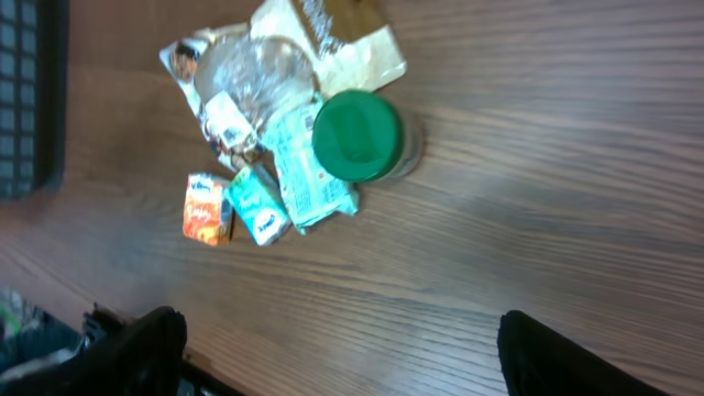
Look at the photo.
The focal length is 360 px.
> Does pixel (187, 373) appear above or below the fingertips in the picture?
below
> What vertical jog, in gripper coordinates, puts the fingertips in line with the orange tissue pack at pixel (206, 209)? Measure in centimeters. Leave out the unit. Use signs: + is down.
11.0
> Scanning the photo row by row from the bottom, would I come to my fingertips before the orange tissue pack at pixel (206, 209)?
yes
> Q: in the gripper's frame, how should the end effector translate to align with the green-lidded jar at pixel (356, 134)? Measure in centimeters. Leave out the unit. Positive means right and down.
[0.5, -0.6]
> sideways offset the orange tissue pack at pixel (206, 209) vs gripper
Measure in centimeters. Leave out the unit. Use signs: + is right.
-16.4
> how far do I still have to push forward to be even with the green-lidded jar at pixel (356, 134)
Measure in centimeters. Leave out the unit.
17.6
